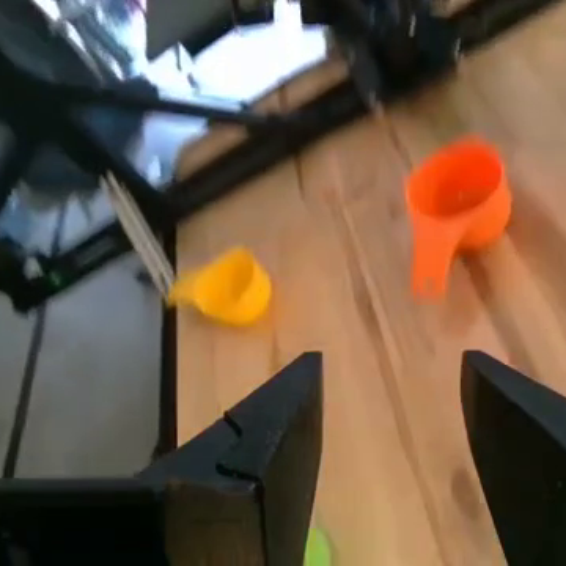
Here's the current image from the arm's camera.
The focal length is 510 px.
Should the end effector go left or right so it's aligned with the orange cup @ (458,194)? right
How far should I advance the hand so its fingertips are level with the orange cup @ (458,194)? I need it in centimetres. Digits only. 35.8
